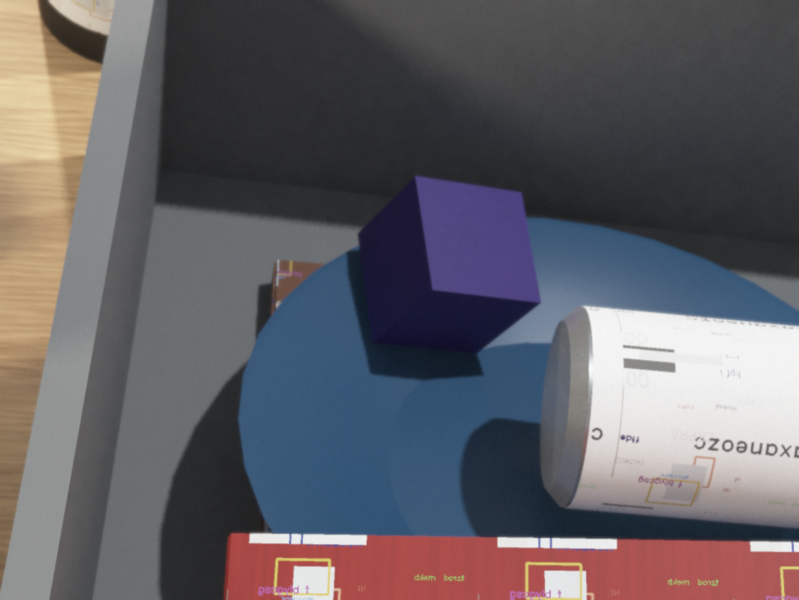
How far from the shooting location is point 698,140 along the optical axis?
54.8 cm

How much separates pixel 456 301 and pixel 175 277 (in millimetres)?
106

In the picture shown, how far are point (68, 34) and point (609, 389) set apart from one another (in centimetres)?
25.8

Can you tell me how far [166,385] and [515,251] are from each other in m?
0.113

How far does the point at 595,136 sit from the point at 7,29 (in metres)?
0.209

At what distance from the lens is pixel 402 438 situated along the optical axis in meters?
0.485

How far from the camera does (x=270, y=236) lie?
0.558m

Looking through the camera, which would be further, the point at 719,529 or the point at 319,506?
the point at 719,529

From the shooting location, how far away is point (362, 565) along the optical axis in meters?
0.378

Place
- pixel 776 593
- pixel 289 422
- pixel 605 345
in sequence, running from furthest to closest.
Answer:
pixel 289 422 > pixel 605 345 > pixel 776 593

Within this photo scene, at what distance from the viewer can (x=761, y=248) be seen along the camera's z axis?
1.919 ft

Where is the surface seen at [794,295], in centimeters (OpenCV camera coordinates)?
(13.1, -0.2, 57.4)

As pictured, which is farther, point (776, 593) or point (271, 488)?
point (271, 488)

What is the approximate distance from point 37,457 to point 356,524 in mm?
109

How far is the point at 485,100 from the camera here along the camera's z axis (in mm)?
537

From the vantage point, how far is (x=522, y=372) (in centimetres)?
51.5

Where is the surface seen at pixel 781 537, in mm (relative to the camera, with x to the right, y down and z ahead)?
(106, 66, 482)

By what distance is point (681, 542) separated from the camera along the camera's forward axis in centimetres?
37.6

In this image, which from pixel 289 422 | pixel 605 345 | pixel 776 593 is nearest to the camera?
pixel 776 593

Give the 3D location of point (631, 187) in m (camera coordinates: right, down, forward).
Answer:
(0.076, -0.037, 0.567)

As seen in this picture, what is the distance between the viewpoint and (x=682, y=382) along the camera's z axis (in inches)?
17.05

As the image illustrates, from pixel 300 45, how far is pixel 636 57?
0.332 ft
